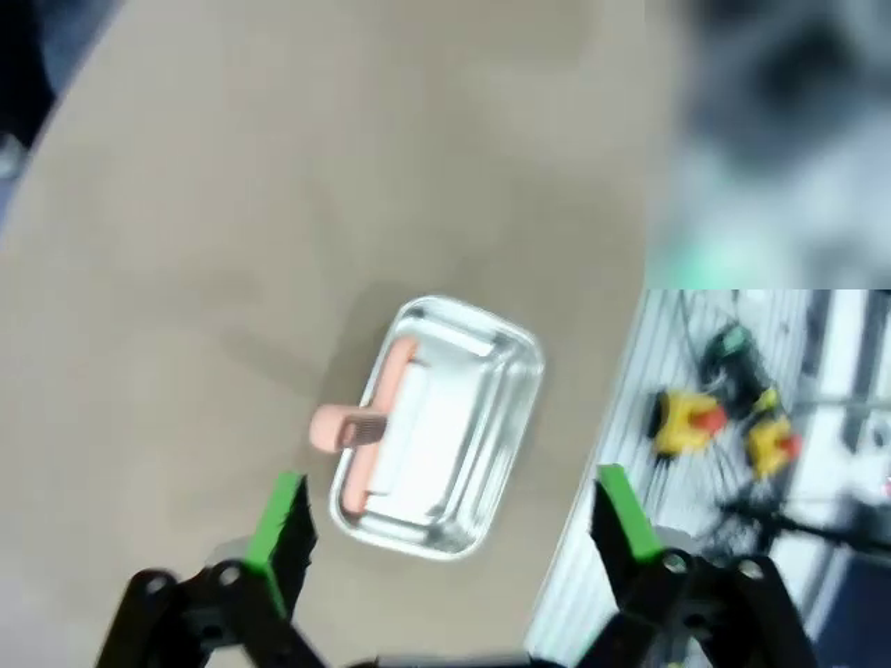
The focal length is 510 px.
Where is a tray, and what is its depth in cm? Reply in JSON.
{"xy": [450, 446], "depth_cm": 43.1}
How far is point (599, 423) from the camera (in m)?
0.482
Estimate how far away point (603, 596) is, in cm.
65.0
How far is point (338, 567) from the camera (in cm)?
39.9
